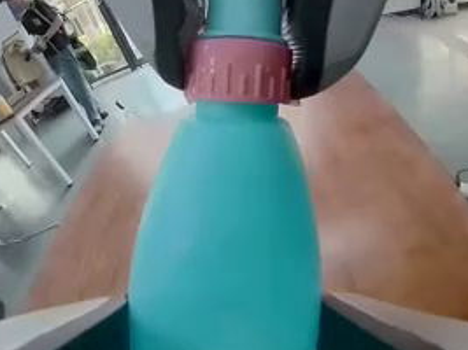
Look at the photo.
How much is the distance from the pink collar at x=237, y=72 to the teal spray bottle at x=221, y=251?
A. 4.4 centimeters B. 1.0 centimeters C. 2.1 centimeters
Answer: A. 4.4 centimeters
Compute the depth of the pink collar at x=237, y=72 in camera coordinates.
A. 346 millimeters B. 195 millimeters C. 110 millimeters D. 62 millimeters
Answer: D. 62 millimeters
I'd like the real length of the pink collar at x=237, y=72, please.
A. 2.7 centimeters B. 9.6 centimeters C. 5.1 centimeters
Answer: A. 2.7 centimeters
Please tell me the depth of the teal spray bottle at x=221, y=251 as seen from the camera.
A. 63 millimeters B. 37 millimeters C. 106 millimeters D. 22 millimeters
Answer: A. 63 millimeters
